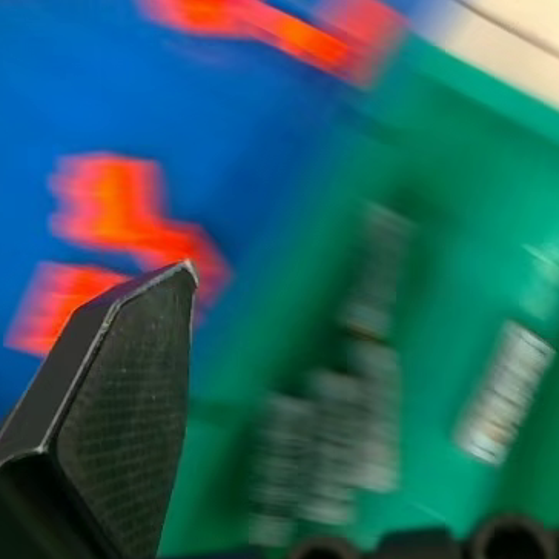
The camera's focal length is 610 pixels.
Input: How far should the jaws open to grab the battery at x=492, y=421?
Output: 1.8 centimetres
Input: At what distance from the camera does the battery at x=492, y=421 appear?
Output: 21.3 centimetres
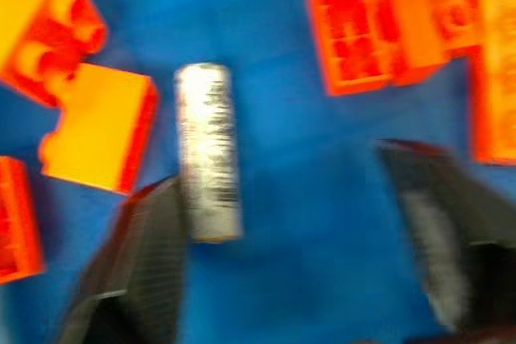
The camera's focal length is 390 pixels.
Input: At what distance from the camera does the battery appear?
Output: 10.5 centimetres
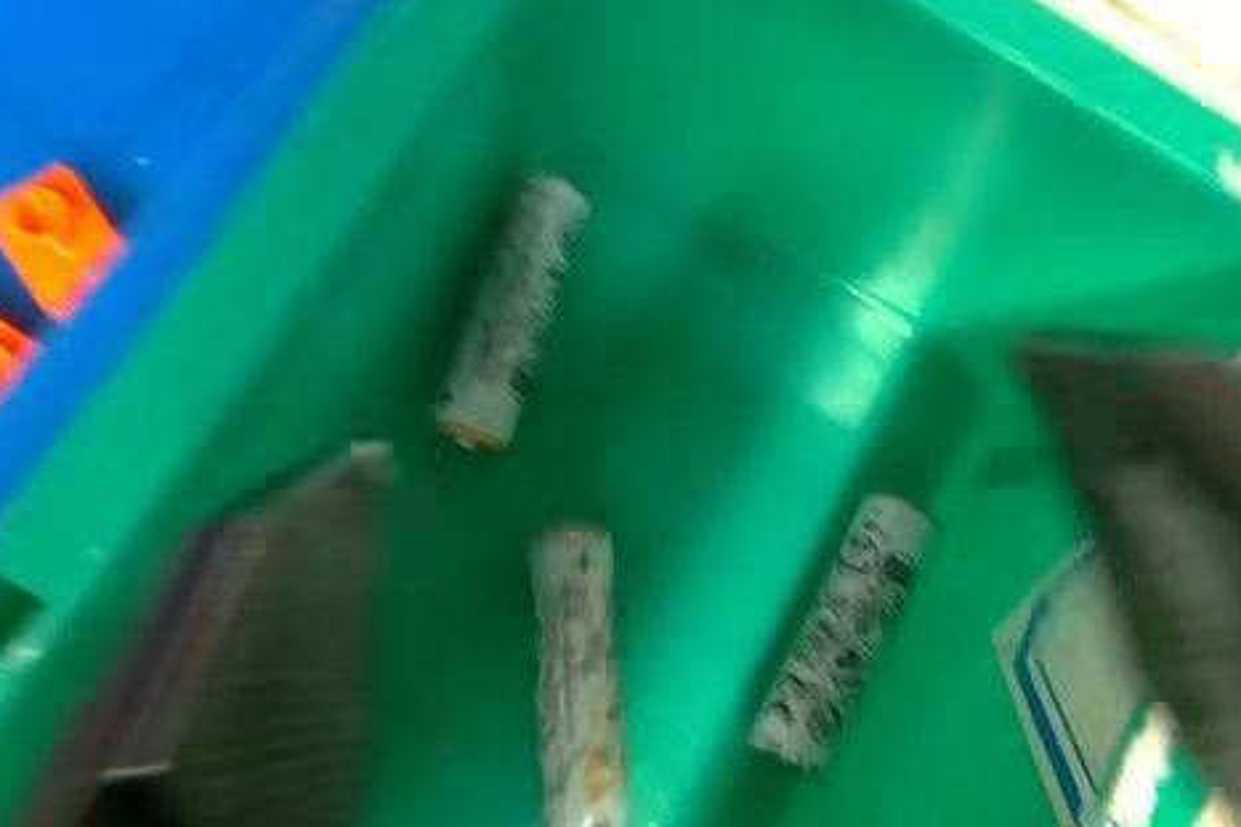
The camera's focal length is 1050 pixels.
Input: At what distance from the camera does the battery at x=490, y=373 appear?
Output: 18.3 centimetres
